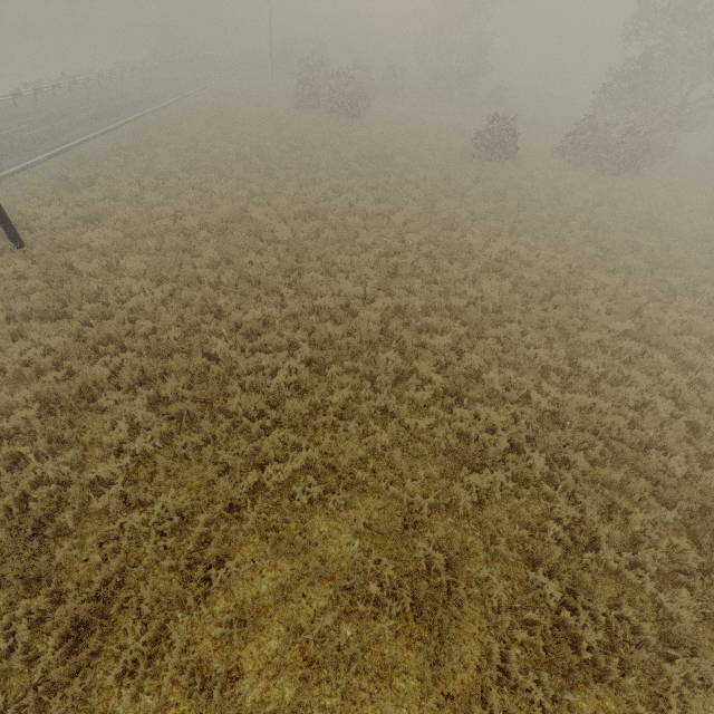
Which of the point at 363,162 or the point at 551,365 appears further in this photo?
the point at 363,162

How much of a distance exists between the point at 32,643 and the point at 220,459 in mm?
3264

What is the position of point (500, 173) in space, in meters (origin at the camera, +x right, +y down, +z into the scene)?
(8.65, -11.07, 21.53)

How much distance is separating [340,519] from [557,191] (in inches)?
829

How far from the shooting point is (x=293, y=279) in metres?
11.5

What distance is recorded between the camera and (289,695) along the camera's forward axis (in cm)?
472

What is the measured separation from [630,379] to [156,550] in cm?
1098

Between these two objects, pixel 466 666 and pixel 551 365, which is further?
pixel 551 365

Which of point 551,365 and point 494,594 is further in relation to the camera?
point 551,365

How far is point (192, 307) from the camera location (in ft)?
32.3

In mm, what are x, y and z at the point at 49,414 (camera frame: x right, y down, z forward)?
(-6450, 1206, 7492)

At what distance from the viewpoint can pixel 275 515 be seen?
5.91 metres

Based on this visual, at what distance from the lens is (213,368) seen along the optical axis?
331 inches

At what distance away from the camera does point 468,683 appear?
15.2 ft

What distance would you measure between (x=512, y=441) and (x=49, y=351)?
10631 mm

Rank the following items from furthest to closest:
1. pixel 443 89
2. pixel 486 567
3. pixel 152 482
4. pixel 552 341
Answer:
pixel 443 89, pixel 552 341, pixel 152 482, pixel 486 567

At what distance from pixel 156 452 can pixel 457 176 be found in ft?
67.6

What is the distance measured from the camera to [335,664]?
498 centimetres

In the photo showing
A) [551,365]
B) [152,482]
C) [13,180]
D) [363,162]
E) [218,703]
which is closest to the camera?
[218,703]

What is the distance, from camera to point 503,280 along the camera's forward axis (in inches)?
488

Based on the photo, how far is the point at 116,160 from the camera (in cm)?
1711

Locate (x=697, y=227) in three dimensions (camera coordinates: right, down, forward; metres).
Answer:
(16.42, -6.26, 17.20)
